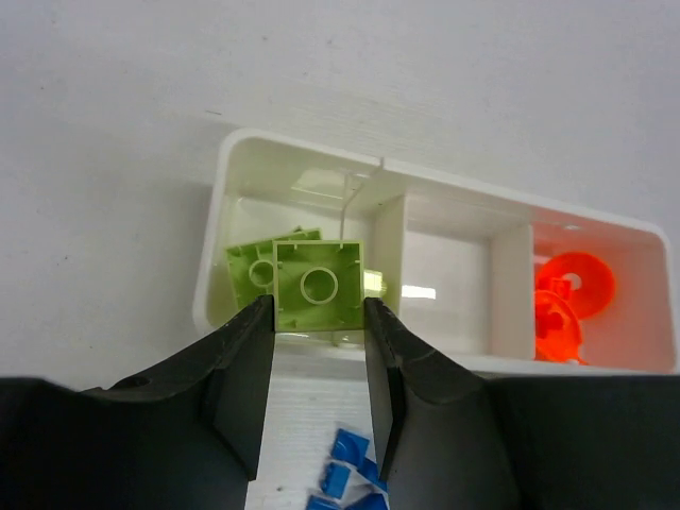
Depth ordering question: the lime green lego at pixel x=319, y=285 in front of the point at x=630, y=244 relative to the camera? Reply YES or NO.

YES

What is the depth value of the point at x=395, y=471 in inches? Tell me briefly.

Close to 3.2 inches.

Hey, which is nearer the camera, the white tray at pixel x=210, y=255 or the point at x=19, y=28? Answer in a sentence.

The white tray at pixel x=210, y=255 is nearer.

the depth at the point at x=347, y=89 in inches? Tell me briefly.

Approximately 11.0 inches.

